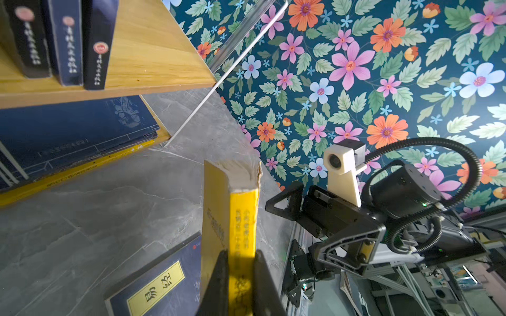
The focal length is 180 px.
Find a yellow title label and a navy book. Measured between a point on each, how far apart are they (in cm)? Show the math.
Yellow title label: pixel (151, 293), depth ≈ 27.1 cm
Navy book: pixel (62, 11), depth ≈ 9.0 cm
Offset across the image ≈ 26.7 cm
Depth offset = 27.1 - 9.0 = 18.1 cm
Total distance = sqrt(offset across the image^2 + depth offset^2) = sqrt(26.7^2 + 18.1^2) = 32.3 cm
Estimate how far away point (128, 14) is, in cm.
22.2
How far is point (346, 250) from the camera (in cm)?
24.2
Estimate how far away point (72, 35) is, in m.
0.101
